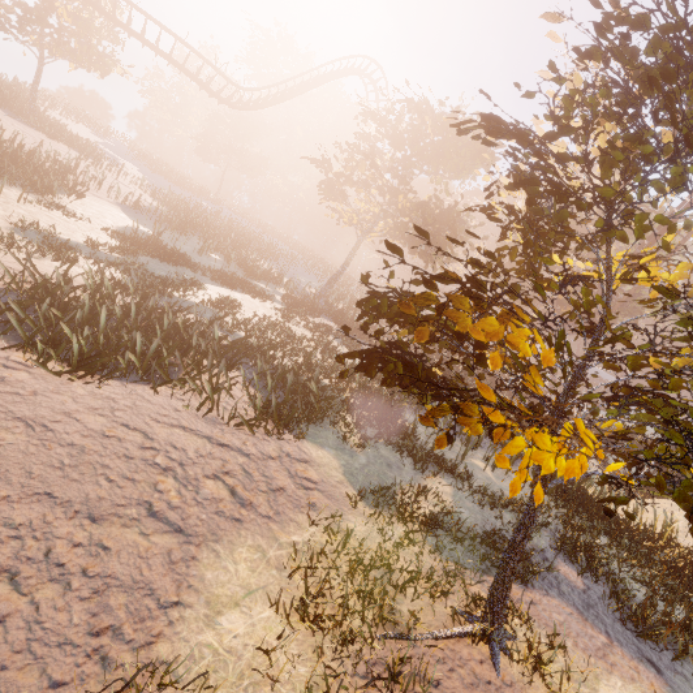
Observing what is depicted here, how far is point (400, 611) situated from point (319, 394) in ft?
21.0

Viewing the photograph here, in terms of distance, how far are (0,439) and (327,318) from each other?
19897 mm

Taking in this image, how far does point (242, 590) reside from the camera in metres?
5.21

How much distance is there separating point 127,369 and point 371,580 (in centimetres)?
561

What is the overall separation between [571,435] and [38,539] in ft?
17.1

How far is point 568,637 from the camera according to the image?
598 cm

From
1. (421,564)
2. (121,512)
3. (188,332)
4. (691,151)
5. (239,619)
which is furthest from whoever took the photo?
(188,332)

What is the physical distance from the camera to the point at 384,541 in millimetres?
7180

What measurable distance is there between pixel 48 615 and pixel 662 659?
8.39 metres

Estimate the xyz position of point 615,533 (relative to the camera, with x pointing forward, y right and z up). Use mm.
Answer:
(10559, 6854, -4718)

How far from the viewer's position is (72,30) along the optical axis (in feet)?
84.2

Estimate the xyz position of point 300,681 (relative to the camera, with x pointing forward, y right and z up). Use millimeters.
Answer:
(4503, -458, -3413)

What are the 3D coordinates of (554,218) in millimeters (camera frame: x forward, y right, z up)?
(4838, 2518, 1559)

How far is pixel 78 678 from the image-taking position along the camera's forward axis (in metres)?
3.72

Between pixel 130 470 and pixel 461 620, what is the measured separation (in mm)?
5097

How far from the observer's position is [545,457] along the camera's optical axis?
3.19 meters

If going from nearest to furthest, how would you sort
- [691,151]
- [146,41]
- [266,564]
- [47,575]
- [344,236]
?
[691,151]
[47,575]
[266,564]
[146,41]
[344,236]

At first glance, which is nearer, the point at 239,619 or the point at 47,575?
the point at 47,575

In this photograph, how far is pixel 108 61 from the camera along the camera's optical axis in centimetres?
2754

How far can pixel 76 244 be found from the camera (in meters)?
15.1

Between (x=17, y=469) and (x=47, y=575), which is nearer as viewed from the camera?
(x=47, y=575)

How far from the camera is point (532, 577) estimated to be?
7.70 metres
